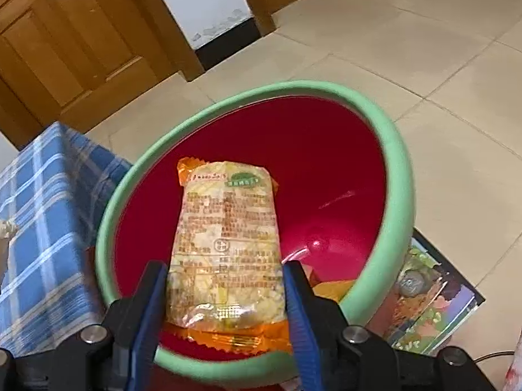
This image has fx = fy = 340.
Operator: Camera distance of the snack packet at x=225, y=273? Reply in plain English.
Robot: Along the camera's viewing axis, the snack packet at x=225, y=273 is 0.111 m out.
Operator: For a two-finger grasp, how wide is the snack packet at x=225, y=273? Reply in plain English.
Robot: The width across the snack packet at x=225, y=273 works out to 0.038 m.
